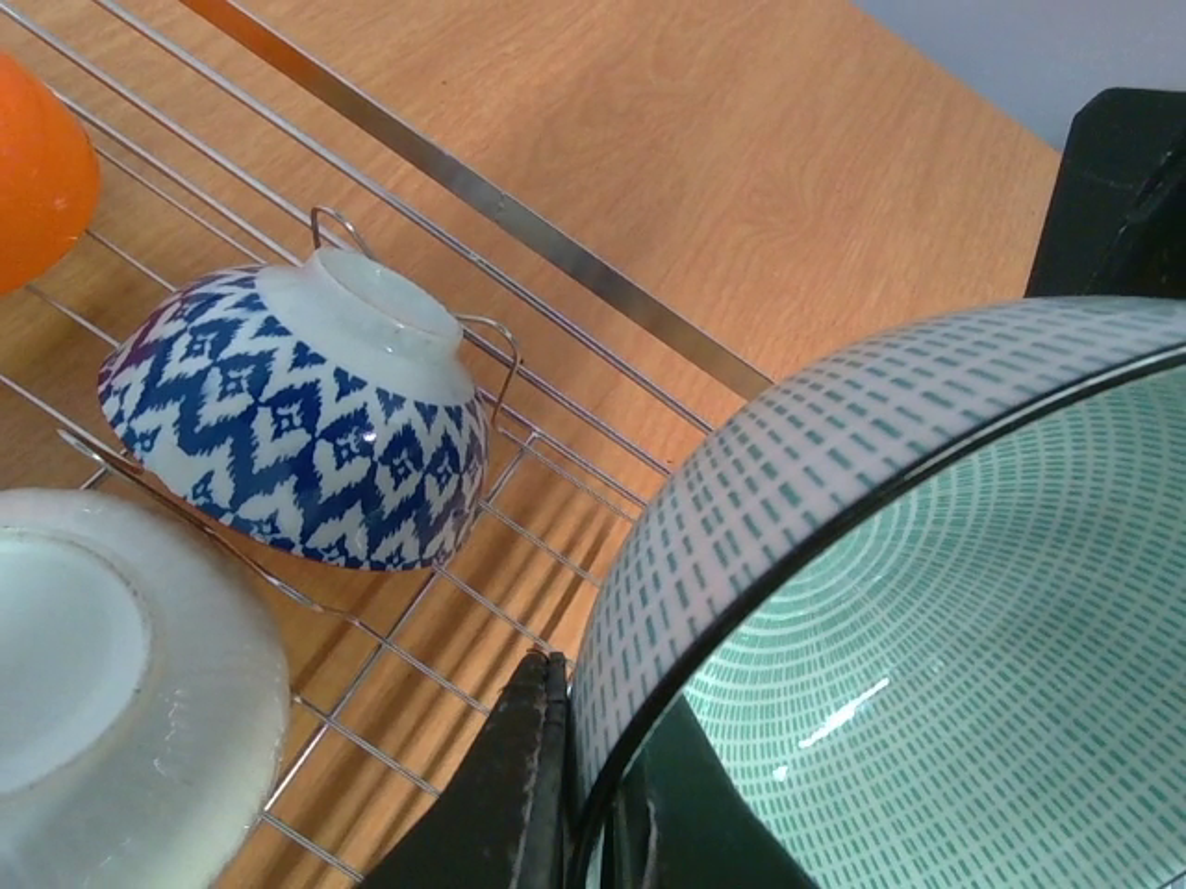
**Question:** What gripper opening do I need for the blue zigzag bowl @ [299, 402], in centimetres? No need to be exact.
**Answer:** 10

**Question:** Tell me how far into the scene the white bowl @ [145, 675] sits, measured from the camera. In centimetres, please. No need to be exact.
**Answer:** 15

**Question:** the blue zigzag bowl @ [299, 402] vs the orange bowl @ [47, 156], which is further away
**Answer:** orange bowl

